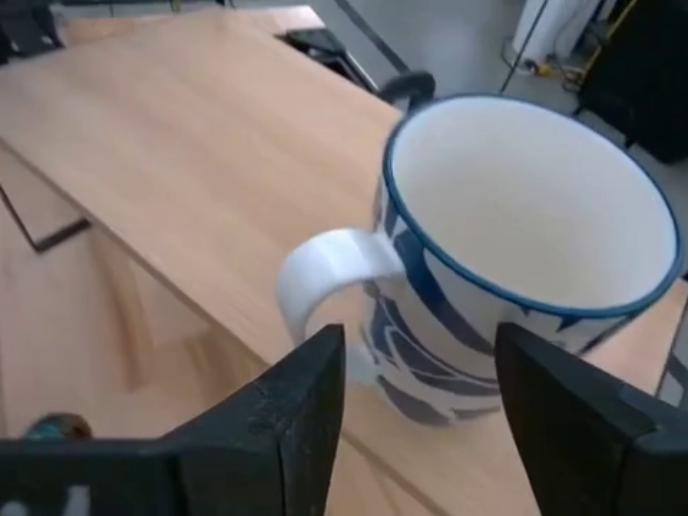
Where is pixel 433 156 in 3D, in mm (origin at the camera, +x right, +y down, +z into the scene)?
(26, -29, 131)

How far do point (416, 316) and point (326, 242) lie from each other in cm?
3.0

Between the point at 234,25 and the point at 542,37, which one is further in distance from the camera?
the point at 542,37

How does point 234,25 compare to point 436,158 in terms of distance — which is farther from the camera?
point 234,25

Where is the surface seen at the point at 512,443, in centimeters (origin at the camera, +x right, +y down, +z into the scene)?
(7.1, 7.8, 18.9)

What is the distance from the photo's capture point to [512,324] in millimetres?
102

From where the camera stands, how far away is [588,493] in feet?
0.21

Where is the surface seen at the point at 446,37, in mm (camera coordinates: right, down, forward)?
(561, -1195, 2479)

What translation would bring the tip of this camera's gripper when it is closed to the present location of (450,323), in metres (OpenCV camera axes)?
(0.007, -0.003, 0.006)

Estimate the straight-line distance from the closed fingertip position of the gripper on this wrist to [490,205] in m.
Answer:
0.05

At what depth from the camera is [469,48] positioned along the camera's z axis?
244.7cm

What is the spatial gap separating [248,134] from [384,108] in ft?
0.32

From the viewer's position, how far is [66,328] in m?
0.35

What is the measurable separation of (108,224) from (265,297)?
0.09 m

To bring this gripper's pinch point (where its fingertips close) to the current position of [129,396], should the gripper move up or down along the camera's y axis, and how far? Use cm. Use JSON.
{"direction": "down", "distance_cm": 7.6}

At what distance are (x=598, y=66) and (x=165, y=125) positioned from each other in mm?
2268

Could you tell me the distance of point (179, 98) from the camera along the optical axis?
0.30 m

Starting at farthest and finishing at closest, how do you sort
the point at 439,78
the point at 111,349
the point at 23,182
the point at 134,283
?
the point at 439,78
the point at 23,182
the point at 134,283
the point at 111,349

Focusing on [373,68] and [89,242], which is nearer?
[89,242]

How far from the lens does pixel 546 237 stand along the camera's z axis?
133 millimetres

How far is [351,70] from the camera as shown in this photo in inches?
23.03

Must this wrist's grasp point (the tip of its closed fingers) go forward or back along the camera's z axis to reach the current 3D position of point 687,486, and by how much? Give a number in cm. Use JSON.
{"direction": "back", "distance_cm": 6.1}

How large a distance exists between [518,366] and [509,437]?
0.399ft

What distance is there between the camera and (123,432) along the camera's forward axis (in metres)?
0.31

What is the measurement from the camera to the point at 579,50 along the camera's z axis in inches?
102.02

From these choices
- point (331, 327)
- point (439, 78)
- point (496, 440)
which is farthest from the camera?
point (439, 78)

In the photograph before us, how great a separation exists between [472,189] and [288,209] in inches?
5.41
